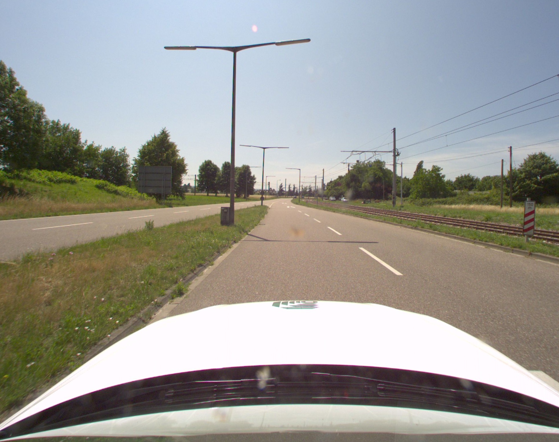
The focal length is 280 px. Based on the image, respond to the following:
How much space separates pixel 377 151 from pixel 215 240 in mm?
31736

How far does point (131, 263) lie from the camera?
18.3ft

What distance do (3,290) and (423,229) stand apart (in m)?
12.9

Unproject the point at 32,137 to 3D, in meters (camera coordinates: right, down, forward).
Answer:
(-19.86, -6.74, 22.83)

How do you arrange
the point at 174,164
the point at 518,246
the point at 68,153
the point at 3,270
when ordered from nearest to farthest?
the point at 3,270 → the point at 518,246 → the point at 174,164 → the point at 68,153

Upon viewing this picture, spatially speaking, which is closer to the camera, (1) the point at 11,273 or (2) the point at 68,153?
(1) the point at 11,273

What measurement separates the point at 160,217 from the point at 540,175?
2498 inches

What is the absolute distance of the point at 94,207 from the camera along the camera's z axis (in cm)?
2225

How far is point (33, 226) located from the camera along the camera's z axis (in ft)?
41.6

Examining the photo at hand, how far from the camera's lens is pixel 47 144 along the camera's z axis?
2523 centimetres

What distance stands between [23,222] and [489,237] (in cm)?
1933

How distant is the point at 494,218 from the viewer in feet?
61.5

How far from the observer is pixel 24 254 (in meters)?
7.34

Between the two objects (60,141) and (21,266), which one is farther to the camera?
(60,141)

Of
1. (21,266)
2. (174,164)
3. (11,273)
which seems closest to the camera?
(11,273)

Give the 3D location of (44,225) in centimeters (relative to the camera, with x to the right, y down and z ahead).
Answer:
(-1047, 15, 1300)

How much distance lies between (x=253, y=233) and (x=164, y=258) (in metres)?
6.00

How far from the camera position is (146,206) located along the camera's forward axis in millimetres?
27141

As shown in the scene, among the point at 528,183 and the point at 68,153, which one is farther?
the point at 68,153

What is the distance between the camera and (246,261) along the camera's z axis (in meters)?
6.80

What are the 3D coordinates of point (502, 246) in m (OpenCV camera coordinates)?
(6.37, 0.71, 7.76)

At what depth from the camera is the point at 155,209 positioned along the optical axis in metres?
26.0

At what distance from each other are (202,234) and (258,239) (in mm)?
2034
